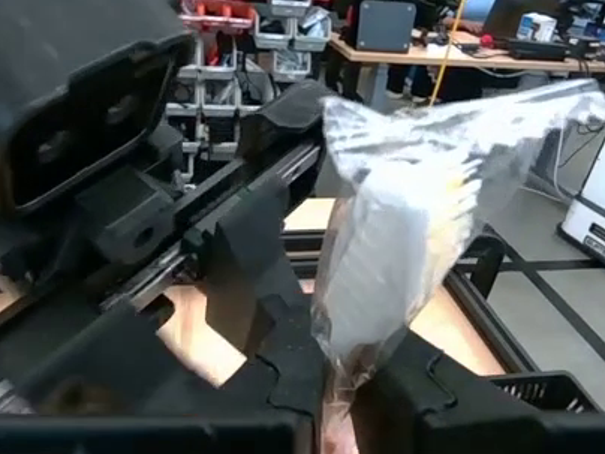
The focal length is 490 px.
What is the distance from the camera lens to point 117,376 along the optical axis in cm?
10.9

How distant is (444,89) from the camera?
2779mm

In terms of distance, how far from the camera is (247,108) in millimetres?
2058

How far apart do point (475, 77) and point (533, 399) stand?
8.687 ft

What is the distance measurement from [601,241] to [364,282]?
2.550 metres

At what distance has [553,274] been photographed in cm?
213.0

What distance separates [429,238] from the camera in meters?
0.070

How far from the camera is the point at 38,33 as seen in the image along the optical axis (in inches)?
3.49

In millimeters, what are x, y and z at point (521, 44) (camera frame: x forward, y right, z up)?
(2280, 1012, 846)

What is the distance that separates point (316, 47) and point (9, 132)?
201.5 cm

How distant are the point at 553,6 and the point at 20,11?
284.9cm

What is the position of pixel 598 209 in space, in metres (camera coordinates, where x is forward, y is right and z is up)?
(2.265, 1.349, 0.081)

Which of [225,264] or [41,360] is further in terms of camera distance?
[225,264]

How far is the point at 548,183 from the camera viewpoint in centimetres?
277.8

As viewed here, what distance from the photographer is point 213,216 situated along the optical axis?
0.488 feet

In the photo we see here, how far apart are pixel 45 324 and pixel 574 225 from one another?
2629 millimetres

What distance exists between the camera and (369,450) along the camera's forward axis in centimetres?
8.0

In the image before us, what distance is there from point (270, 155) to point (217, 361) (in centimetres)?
31.9

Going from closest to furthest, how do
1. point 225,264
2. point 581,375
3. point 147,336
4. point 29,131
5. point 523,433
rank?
1. point 523,433
2. point 29,131
3. point 147,336
4. point 225,264
5. point 581,375

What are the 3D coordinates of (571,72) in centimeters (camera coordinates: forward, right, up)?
(234.0, 126.9, 73.0)

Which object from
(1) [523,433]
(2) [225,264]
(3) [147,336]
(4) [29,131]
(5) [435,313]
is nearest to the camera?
(1) [523,433]

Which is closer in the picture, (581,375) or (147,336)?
(147,336)
